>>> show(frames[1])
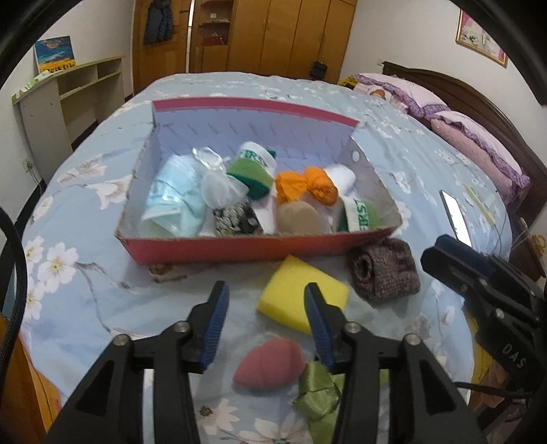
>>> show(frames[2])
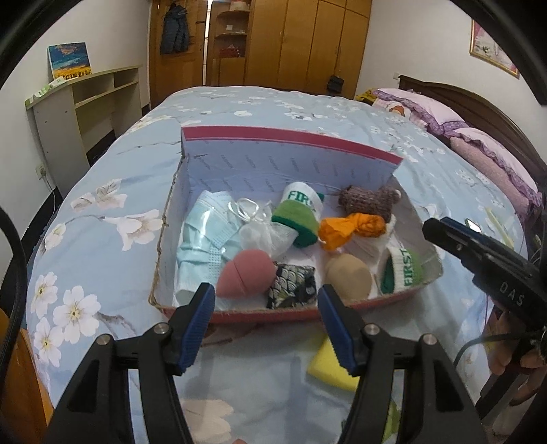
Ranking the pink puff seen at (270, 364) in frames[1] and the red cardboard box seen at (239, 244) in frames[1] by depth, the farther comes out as the red cardboard box.
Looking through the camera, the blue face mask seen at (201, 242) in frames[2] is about 7.0 inches away.
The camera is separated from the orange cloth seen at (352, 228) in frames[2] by 7.5 inches.
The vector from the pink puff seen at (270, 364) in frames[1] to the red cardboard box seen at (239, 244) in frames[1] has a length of 3.6 inches.
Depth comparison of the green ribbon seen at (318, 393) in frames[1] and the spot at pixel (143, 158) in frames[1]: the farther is the spot at pixel (143, 158) in frames[1].
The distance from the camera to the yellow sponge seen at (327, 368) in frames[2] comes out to 5.0 inches.
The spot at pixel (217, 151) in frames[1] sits 10.7 inches from the camera.
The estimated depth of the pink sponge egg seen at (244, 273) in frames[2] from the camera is 6.2 inches.
